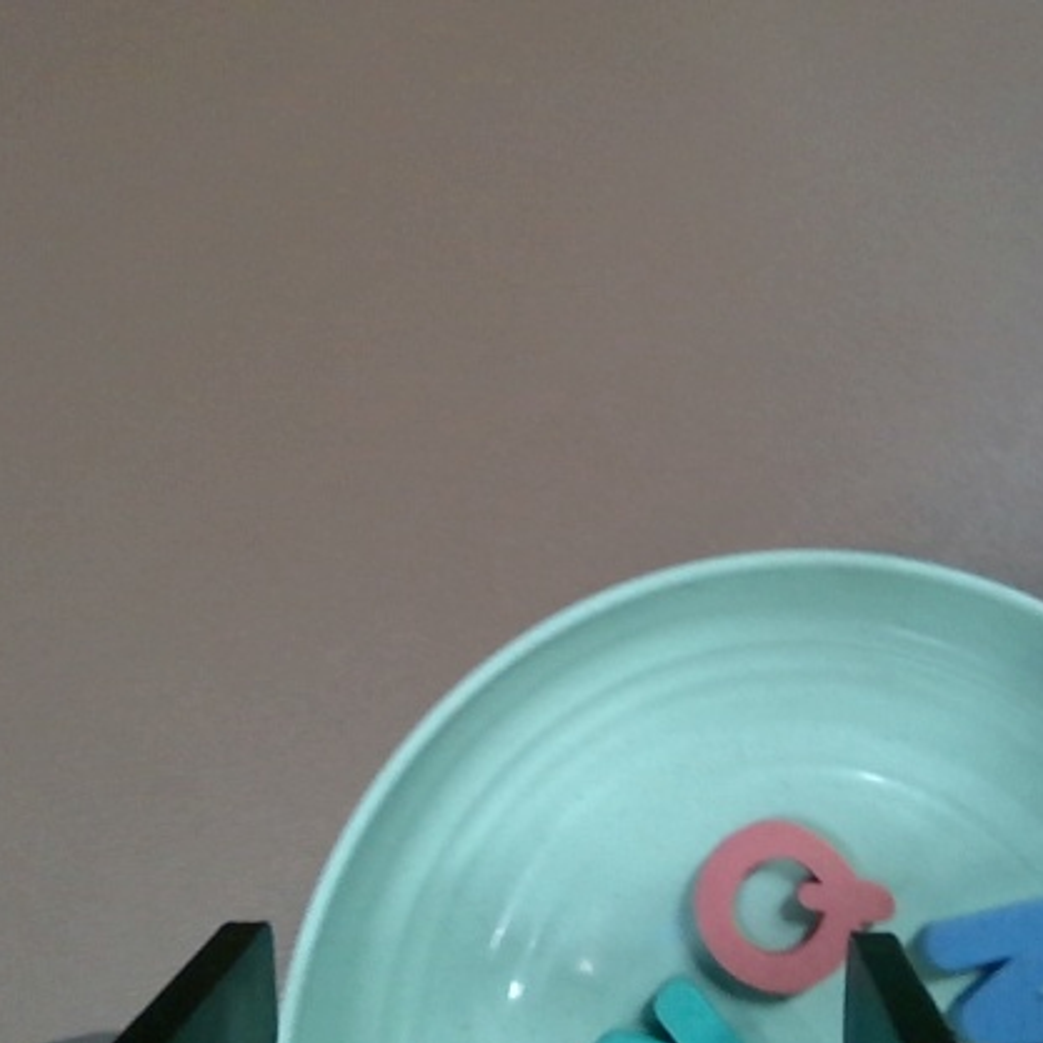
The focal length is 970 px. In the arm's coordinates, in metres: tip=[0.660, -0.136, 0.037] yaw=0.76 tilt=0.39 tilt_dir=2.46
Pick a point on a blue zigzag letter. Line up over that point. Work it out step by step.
Blue zigzag letter: pixel (1024, 944)
Spot straight below the gripper: (584, 964)
Error right in the image ≈ 0.088 m
Error up in the image ≈ 0.002 m
Image right, in the arm's axes = (cos(yaw), sin(yaw)) = (cos(0.76), sin(0.76)) = (0.725, 0.689)
Image up, in the arm's axes = (-sin(yaw), cos(yaw)) = (-0.689, 0.725)
Move = error right × image right + error up × image up = 0.088 × (0.725, 0.689) + 0.002 × (-0.689, 0.725) = (0.062, 0.062) m
Goal = tip + move = (0.660, -0.136) + (0.062, 0.062) = (0.722, -0.074) m
Length of the move = √(0.062² + 0.062²) = 0.088 m
Lined up to begin with (within 0.02 m)? 0.088 ≥ 0.02, so no
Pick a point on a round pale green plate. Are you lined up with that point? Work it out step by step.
Round pale green plate: pixel (991, 756)
Spot straight below the gripper: (584, 964)
Error right in the image ≈ 0.086 m
Error up in the image ≈ 0.040 m
Image right, in the arm's axes = (cos(yaw), sin(yaw)) = (cos(0.76), sin(0.76)) = (0.725, 0.689)
Image up, in the arm's axes = (-sin(yaw), cos(yaw)) = (-0.689, 0.725)
Move = error right × image right + error up × image up = 0.086 × (0.725, 0.689) + 0.040 × (-0.689, 0.725) = (0.035, 0.088) m
Goal = tip + move = (0.660, -0.136) + (0.035, 0.088) = (0.695, -0.048) m
Length of the move = √(0.035² + 0.088²) = 0.095 m
Lined up (within 0.02 m)? 0.095 ≥ 0.02, so no
